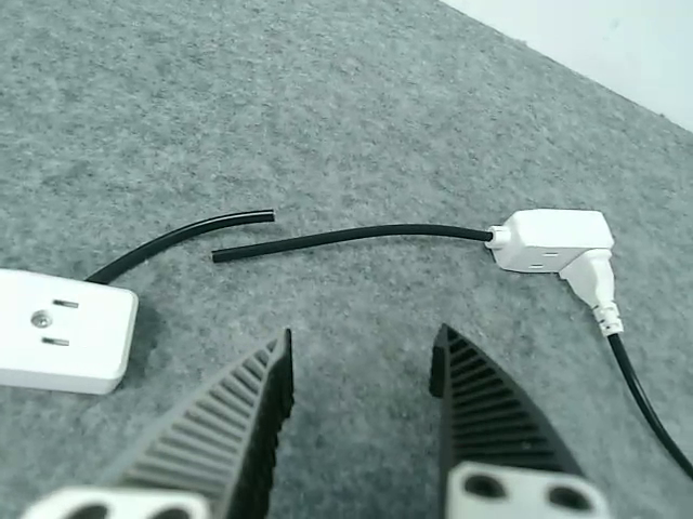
> Judging from the image, how far is point 449,292 from point 214,360?
[A] 9.3 centimetres
[B] 3.5 centimetres
[C] 2.1 centimetres
[D] 5.7 centimetres
A
> Judging from the image, how far is the free socket located at 64,340 from point 669,289?
[A] 24.9 centimetres
[B] 51.4 centimetres
[C] 12.1 centimetres
[D] 5.8 centimetres
A
> Judging from the image, how far is point 104,395 from point 419,461?
[A] 13.9 centimetres
[B] 9.9 centimetres
B
> Judging from the image, how far is point 275,50 from point 128,65?
[A] 6.6 centimetres
[B] 14.3 centimetres
A
> Estimate how far from the lens the free socket located at 64,340 is.
[A] 34.5 centimetres
[B] 21.5 centimetres
[C] 13.4 centimetres
C
